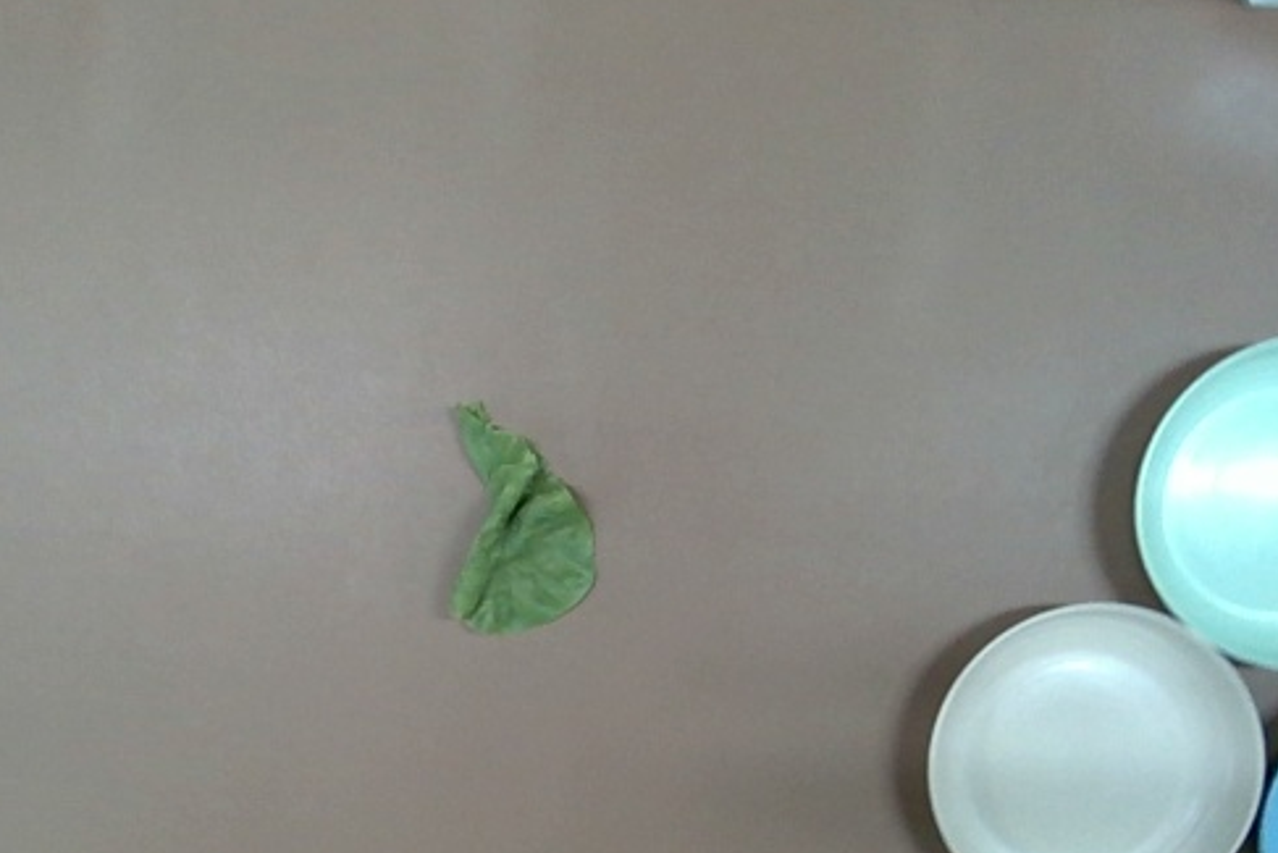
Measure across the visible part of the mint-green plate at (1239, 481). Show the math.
Actual size ≈ 18.3 cm
Edges: (1237, 353), (1237, 657)
Apparent size = 657 − 353 = 304 px
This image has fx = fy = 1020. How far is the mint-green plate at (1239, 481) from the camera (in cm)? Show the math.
Depth = focal length × actual size / apparent size = 1020 × 18.3 / 304 = 61.4 cm
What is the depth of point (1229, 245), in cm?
61.7
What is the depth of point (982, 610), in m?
0.64
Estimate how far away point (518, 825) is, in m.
0.66
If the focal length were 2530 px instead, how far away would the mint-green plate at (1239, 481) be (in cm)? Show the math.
Depth = focal length × actual size / apparent size = 2530 × 18.3 / 304 = 152.3 cm
